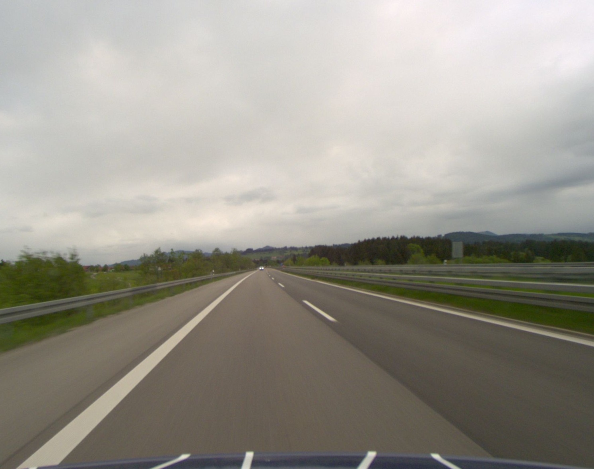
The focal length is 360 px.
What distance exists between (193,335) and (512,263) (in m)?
38.1

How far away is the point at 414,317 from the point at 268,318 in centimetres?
448

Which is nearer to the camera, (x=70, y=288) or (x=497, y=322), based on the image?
(x=497, y=322)

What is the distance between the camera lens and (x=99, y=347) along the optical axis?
7248 mm

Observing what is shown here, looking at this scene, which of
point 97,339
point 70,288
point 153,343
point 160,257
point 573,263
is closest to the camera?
point 153,343

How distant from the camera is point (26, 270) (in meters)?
20.0

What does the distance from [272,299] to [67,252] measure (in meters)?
15.0

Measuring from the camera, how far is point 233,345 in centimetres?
748

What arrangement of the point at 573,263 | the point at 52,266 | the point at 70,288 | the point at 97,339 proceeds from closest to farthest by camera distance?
1. the point at 97,339
2. the point at 52,266
3. the point at 70,288
4. the point at 573,263

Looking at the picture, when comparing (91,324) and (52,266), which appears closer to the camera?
(91,324)

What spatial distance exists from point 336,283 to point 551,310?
2022cm

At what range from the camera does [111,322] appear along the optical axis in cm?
1070

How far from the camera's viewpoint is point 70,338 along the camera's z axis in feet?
27.1

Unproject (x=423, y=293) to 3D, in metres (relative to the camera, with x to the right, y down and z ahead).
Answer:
(5.11, 2.49, 15.74)

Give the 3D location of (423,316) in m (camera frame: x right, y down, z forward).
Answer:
(3.78, 2.57, 11.59)

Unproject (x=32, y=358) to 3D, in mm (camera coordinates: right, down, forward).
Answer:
(-5202, 2404, 6260)

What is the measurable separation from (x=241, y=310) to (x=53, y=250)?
16.6 meters

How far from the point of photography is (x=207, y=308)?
14132 millimetres

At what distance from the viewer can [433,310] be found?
13010 mm

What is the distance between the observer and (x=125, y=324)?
10.3 metres

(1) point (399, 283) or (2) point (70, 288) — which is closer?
(1) point (399, 283)

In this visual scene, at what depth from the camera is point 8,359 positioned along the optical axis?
6237mm

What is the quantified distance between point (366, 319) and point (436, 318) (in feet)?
6.93
